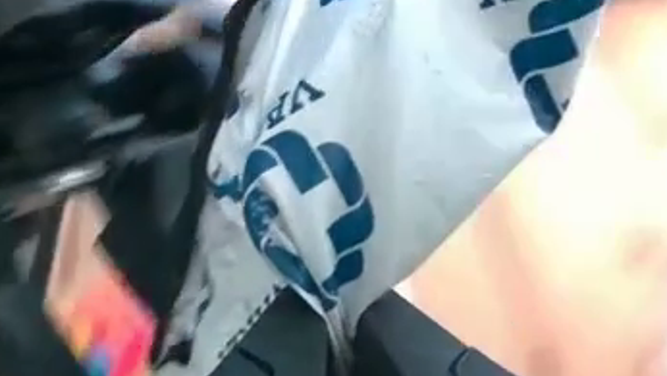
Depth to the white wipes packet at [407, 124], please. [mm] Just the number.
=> 86
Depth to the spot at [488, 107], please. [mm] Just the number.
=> 85
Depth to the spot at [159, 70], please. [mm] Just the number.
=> 190
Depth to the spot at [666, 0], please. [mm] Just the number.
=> 600
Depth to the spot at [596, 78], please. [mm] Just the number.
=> 557
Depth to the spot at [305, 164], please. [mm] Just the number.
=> 92
